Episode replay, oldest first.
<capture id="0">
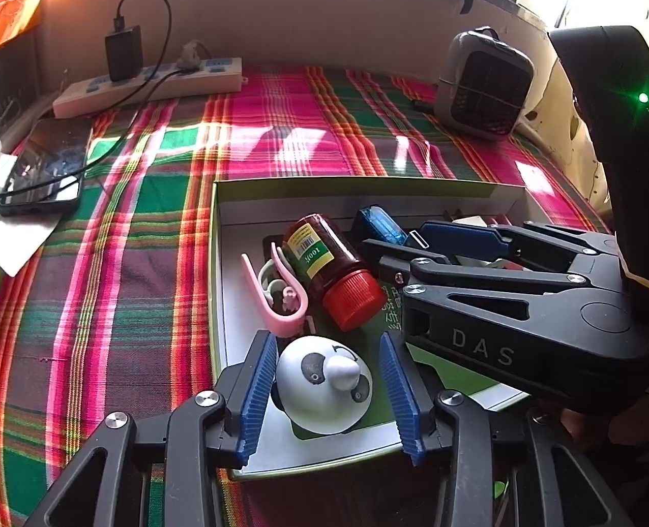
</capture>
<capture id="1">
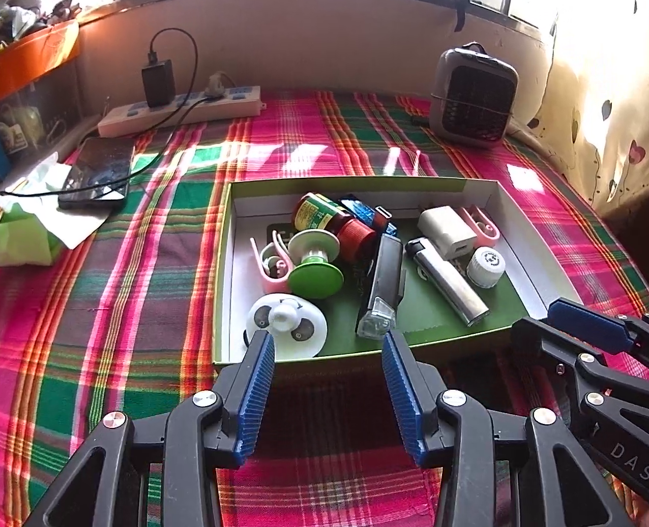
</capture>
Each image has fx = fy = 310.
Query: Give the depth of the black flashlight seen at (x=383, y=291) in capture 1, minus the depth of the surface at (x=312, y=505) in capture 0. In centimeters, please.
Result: 7.0 centimeters
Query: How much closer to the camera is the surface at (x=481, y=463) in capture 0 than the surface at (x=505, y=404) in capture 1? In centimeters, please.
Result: 10.5 centimeters
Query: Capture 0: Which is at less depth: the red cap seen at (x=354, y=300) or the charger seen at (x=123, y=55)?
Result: the red cap
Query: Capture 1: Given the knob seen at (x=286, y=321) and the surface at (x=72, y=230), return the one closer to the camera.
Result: the knob seen at (x=286, y=321)
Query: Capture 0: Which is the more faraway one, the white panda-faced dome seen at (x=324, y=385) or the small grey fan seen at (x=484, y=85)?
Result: the small grey fan
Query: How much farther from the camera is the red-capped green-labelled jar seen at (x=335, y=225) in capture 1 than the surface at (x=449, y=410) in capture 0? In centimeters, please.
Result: 13.6 centimeters
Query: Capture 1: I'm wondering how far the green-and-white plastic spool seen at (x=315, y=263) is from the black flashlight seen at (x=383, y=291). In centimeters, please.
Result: 4.1 centimeters
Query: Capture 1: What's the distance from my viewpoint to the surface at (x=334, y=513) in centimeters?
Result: 11.7 centimeters
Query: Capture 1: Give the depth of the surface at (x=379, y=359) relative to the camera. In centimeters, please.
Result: 14.6 centimeters
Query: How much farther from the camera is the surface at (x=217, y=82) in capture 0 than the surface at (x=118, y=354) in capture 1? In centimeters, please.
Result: 14.2 centimeters
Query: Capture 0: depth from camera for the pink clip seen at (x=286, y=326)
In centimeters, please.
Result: 13.8 centimeters
